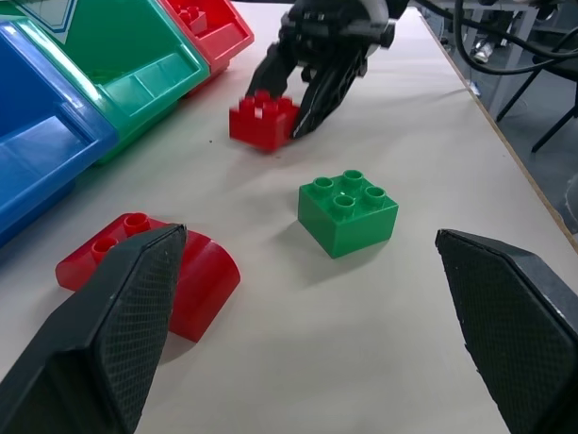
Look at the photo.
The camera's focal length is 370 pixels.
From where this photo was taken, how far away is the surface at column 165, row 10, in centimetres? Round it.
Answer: 27 cm, roughly.
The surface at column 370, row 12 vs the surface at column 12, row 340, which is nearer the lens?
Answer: Pretty sure it's the surface at column 12, row 340.
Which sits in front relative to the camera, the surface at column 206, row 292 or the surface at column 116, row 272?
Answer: The surface at column 116, row 272, I think.
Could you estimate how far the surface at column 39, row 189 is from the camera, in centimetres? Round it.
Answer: Looks like 14 cm.
